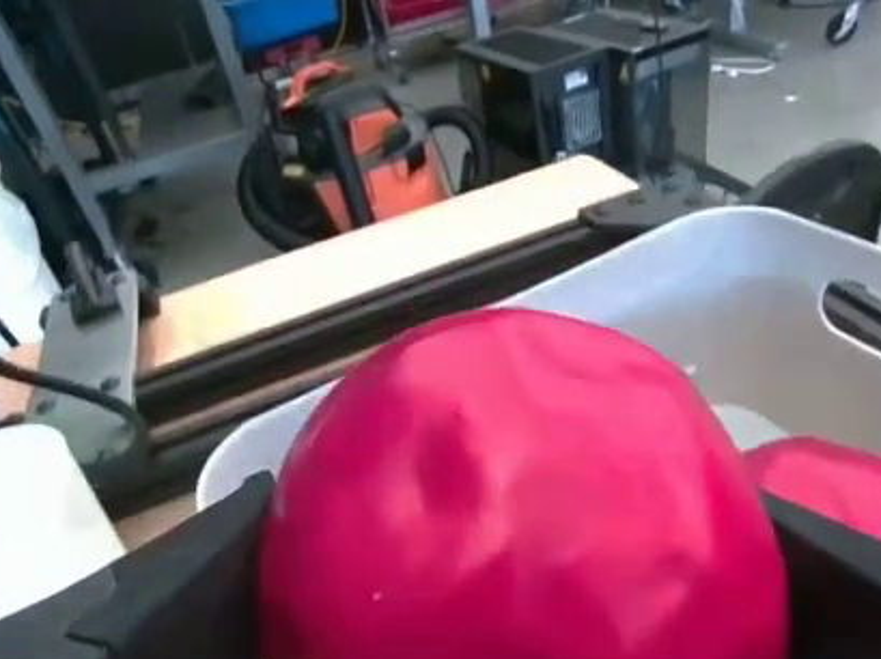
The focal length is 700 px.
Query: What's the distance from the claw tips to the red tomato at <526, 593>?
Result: 3.9 cm
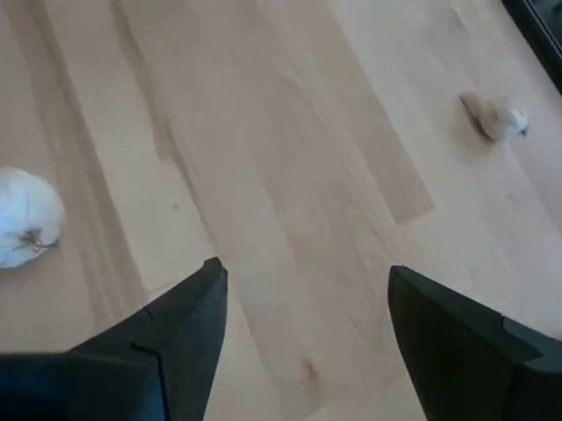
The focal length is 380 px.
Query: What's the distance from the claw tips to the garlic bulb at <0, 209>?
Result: 13.2 cm
